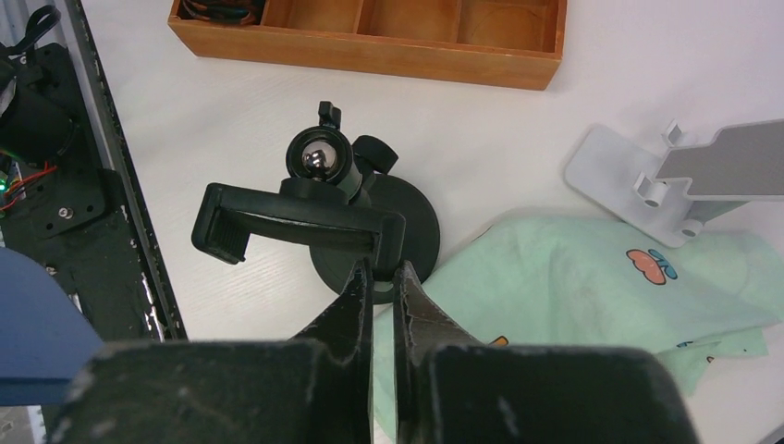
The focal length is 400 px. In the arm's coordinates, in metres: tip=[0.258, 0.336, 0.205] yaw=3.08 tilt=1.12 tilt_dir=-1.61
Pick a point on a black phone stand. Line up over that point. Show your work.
Black phone stand: pixel (296, 218)
Spot straight below the gripper: (401, 296)
Offset right in the image ≈ -0.030 m
Offset up in the image ≈ 0.014 m
Image right, in the arm's axes = (cos(yaw), sin(yaw)) = (cos(3.08), sin(3.08)) = (-0.998, 0.062)
Image up, in the arm's axes = (-sin(yaw), cos(yaw)) = (-0.062, -0.998)
Move = offset right × image right + offset up × image up = -0.030 × (-0.998, 0.062) + 0.014 × (-0.062, -0.998) = (0.029, -0.016) m
New position = tip + move = (0.258, 0.336) + (0.029, -0.016) = (0.287, 0.320) m
Length of the move = √(0.029² + (-0.016)²) = 0.033 m
Lined up before the move (within 0.02 m)? 0.033 ≥ 0.02, so no
